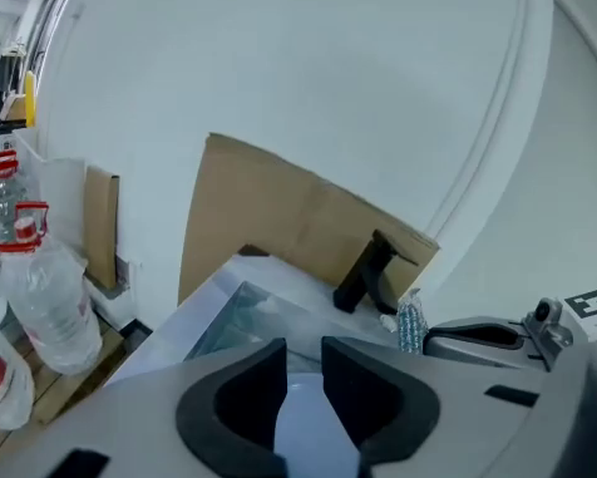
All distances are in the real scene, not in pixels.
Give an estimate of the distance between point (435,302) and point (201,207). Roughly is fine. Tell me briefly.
They're about 71 cm apart.
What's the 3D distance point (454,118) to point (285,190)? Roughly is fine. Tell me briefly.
About 42 cm apart.
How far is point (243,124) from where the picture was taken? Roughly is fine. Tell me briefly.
Point (243,124) sits about 39 cm away.
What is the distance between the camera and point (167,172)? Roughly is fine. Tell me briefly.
Depth: 45 cm.
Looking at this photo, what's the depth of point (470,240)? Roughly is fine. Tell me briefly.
The depth is 38 cm.
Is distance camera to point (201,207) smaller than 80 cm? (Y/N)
Y
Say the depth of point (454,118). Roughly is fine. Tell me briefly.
Roughly 31 cm.
